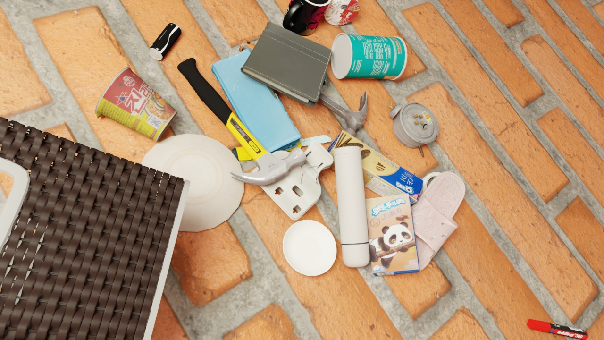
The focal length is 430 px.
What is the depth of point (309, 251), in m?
0.785
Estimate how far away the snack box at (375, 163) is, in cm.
89.9
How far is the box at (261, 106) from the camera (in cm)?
87.5
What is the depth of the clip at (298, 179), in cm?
83.4
